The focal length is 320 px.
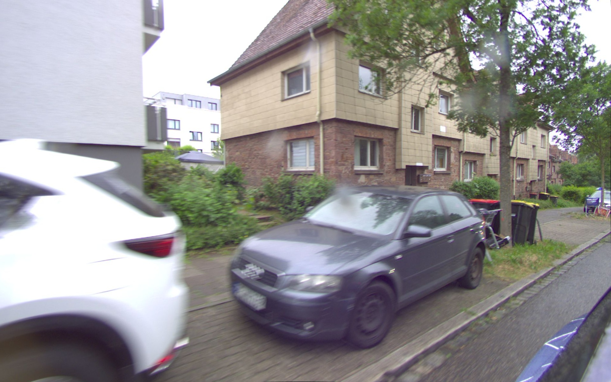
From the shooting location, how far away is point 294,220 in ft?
13.0

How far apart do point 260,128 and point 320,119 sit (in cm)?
374

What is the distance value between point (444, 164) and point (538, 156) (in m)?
16.9

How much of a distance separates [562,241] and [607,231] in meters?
4.56

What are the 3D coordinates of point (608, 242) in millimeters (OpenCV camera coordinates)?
(8787, 1524, 9023)

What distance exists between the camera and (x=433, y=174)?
15063 millimetres

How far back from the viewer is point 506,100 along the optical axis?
7.07m

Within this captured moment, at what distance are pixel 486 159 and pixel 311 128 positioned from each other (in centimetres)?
1339

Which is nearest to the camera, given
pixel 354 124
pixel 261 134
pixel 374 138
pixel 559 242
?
pixel 559 242

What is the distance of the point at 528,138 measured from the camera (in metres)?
24.8

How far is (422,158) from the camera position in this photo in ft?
45.3

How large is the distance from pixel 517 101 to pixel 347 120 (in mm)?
5238

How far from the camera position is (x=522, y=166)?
2512cm

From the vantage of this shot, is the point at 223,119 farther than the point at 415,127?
Yes

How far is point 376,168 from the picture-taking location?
1247 cm

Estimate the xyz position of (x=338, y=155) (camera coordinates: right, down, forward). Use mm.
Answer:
(1262, -1052, 10712)

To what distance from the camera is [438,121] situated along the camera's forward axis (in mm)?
14950

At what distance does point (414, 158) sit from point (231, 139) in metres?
8.83

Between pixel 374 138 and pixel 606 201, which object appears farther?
pixel 606 201

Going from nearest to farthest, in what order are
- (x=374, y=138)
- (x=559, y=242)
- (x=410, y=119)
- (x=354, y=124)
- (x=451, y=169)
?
1. (x=559, y=242)
2. (x=354, y=124)
3. (x=374, y=138)
4. (x=410, y=119)
5. (x=451, y=169)

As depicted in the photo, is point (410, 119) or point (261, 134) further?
point (410, 119)

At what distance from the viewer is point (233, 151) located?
1591 centimetres

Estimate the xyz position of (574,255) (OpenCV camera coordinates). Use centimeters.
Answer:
(603, 144, 697)
